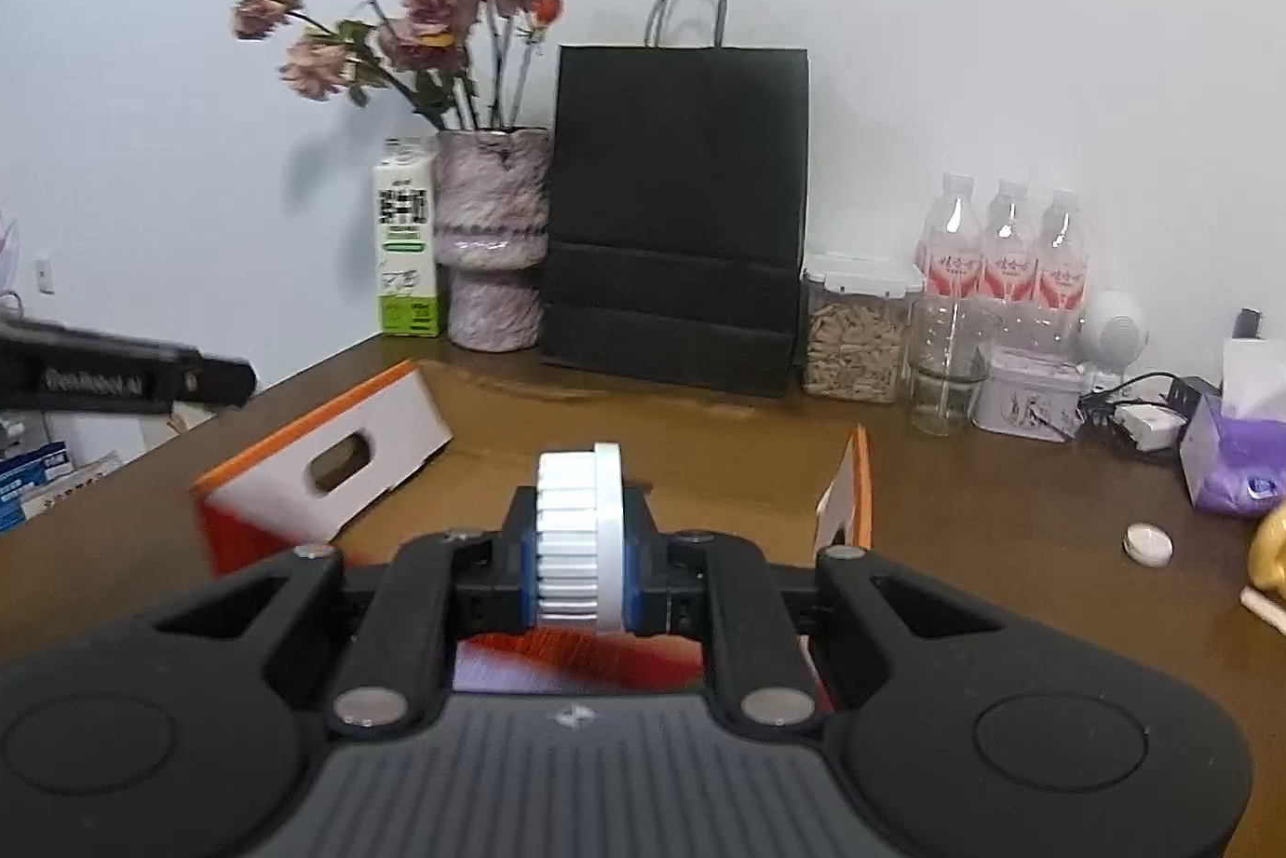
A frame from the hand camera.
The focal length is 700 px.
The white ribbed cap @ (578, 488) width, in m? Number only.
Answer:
0.014
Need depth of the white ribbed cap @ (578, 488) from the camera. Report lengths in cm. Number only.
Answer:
11.1
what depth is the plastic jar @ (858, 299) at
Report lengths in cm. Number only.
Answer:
60.7
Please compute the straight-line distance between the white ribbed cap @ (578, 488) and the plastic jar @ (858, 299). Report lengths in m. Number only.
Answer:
0.563
